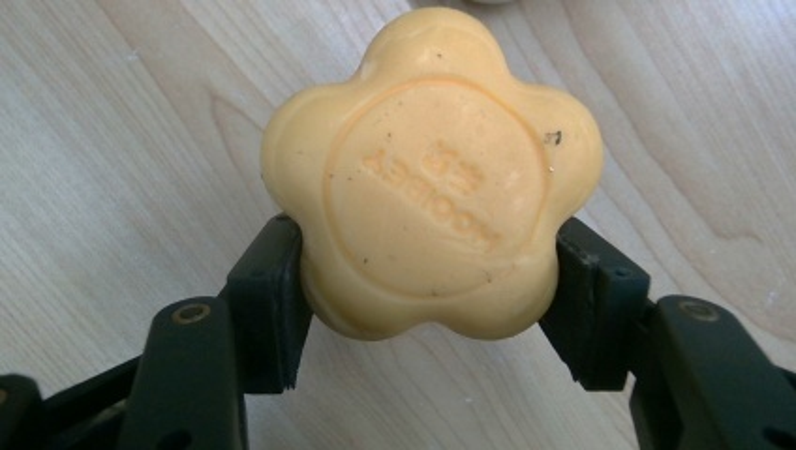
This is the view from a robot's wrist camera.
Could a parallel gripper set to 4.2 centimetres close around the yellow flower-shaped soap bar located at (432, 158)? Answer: No.
